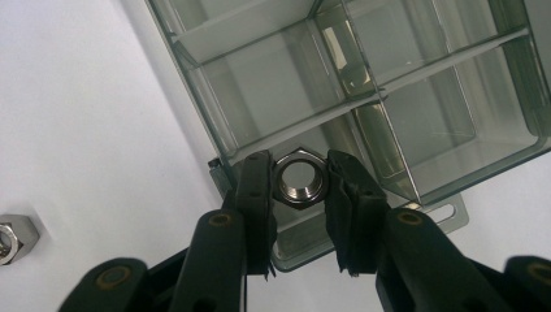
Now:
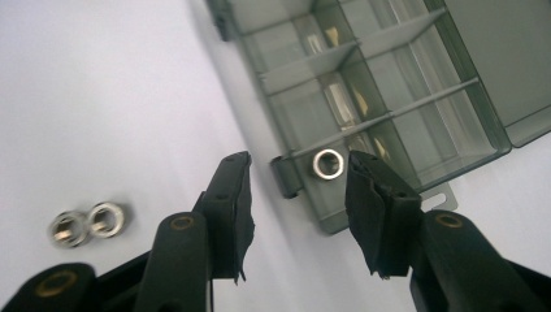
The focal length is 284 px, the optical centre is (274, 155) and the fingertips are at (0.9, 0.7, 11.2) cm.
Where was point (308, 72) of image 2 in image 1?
[264, 23]
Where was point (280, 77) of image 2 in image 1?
[213, 35]
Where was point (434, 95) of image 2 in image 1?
[452, 59]
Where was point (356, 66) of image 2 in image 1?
[335, 12]
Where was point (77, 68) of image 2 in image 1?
out of view
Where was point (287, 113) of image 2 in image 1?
[238, 86]
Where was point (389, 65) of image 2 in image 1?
[392, 4]
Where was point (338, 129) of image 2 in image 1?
[313, 109]
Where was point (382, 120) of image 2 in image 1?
[370, 102]
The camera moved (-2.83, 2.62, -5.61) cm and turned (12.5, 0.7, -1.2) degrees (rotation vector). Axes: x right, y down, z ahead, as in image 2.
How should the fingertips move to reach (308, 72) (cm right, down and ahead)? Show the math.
Match in image 1: (264, 23)
Lens distortion: small
With the camera's turn undone = (264, 23) rotated by (-12.5, -0.7, 1.2) degrees = (263, 92)
Shift in x = 263 - 308 = -45 px
Pixels from centre = 263 - 274 = -11 px
Depth = (focal length * move right - pixels from centre * move ahead) / shift = (284 * (-2.83) - (-11) * (-5.61)) / (-45) = (-803.72 - 61.71) / (-45) = -865.43 / (-45) = 19.2 cm
Right of the camera = (x - centre x) * depth / focal length = (308 - 274) * 19.2 / 284 = 2.3 cm
Down from the camera = (y - centre y) * depth / focal length = (72 - 155) * 19.2 / 284 = -5.6 cm
From the fingertips = (right, down, depth) - fingertips = (2.3, -5.6, 19.2) - (0.9, 0.7, 11.2) = (1.4, -6.3, 8.0) cm
Between the fingers? no
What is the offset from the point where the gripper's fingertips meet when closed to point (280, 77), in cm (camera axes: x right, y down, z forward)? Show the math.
Match in image 1: (213, 35)
Lens distortion: small
With the camera's turn undone = (213, 35) rotated by (-12.5, -0.7, 1.2) degrees = (215, 101)
Shift in x = 215 - 280 = -65 px
Pixels from centre = 215 - 274 = -59 px
Depth = (focal length * move right - pixels from centre * move ahead) / shift = (284 * (-2.83) - (-59) * (-5.61)) / (-65) = (-803.72 - 330.99) / (-65) = -1134.71 / (-65) = 17.5 cm
Right of the camera = (x - centre x) * depth / focal length = (280 - 274) * 17.5 / 284 = 0.4 cm
Down from the camera = (y - centre y) * depth / focal length = (77 - 155) * 17.5 / 284 = -4.8 cm
From the fingertips = (right, down, depth) - fingertips = (0.4, -4.8, 17.5) - (0.9, 0.7, 11.2) = (-0.5, -5.5, 6.3) cm
Between the fingers? no
